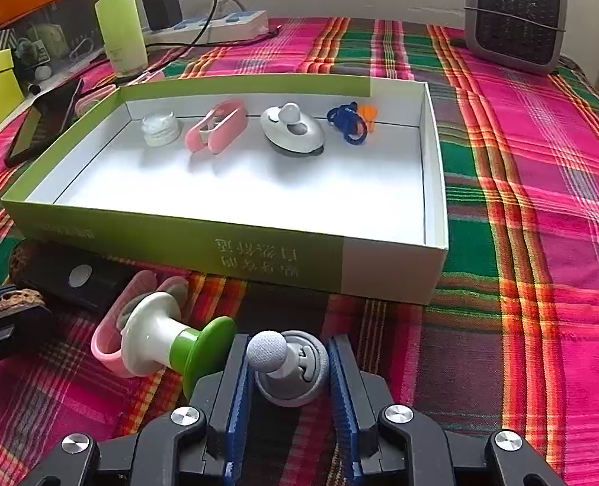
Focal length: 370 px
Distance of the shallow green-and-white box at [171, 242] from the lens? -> 15.0 centimeters
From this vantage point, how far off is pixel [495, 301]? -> 14.3 centimeters
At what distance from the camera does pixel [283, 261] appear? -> 14.3 centimeters
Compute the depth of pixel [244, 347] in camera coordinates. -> 10.7 centimeters
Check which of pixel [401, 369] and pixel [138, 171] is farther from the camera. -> Pixel [138, 171]
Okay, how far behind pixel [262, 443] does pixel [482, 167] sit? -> 9.3 centimeters
